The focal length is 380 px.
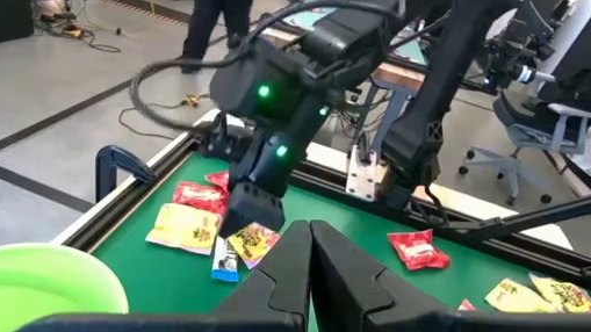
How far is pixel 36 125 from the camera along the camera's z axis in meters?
2.061

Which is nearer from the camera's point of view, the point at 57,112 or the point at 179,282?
the point at 179,282

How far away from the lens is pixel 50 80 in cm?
255.1

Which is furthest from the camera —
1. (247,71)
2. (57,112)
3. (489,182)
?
(489,182)

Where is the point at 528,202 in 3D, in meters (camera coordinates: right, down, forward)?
(1.613, 0.254, 2.658)

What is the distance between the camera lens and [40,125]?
6.792 feet

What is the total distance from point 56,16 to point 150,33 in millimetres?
868

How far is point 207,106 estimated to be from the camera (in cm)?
282.9

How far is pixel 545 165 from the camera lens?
332.5cm

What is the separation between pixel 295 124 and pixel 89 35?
381.8cm

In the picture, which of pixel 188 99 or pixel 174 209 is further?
pixel 188 99

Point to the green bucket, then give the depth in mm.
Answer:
[8, 293], 287 mm

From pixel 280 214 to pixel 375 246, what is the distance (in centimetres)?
25.8

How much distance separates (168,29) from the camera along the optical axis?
4208 mm

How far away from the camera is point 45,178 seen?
1730mm

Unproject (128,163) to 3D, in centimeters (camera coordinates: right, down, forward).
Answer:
(-24.0, -0.4, 52.9)

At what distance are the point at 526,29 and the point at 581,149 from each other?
1165mm

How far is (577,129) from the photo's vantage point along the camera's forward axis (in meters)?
2.387
